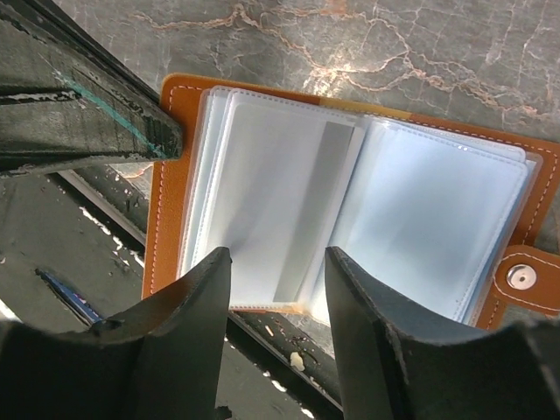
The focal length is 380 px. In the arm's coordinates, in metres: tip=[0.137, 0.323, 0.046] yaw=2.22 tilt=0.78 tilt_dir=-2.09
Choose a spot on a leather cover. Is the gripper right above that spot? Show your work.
Leather cover: pixel (543, 297)
Going straight down, the gripper lands at: (287, 247)
Gap right in the picture ≈ 0.096 m
Gap up in the picture ≈ -0.011 m
Picture right, in the arm's axes = (cos(yaw), sin(yaw)) = (cos(2.22), sin(2.22)) = (-0.605, 0.797)
Picture up, in the arm's axes = (-sin(yaw), cos(yaw)) = (-0.797, -0.605)
Move = gap right × picture right + gap up × picture up = 0.096 × (-0.605, 0.797) + (-0.011) × (-0.797, -0.605) = (-0.049, 0.083) m
Target = tip + move = (0.137, 0.323) + (-0.049, 0.083) = (0.088, 0.406) m
Length of the move = √((-0.049)² + 0.083²) = 0.096 m
Lined up (within 0.02 m)? 0.096 ≥ 0.02, so no
